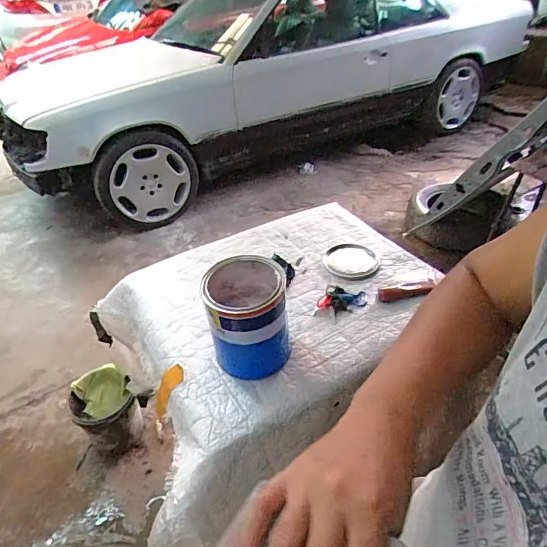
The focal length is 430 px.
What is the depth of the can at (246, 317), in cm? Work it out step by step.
Opposite edges: (245, 254), (245, 380)
True size ≈ 25.9 cm
Size in pixels = 380 − 254 = 126 px
Distance from the camera = focal length × true size / size in pixels = 430 × 25.9 / 126 = 88.4 cm
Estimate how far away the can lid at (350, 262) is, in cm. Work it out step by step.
Opposite edges: (322, 258), (379, 265)
True size ≈ 15.9 cm
Size in pixels = √((379 − 322)² + (265 − 258)²) = 57 px
Distance from the camera = focal length × true size / size in pixels = 430 × 15.9 / 57 = 119.9 cm
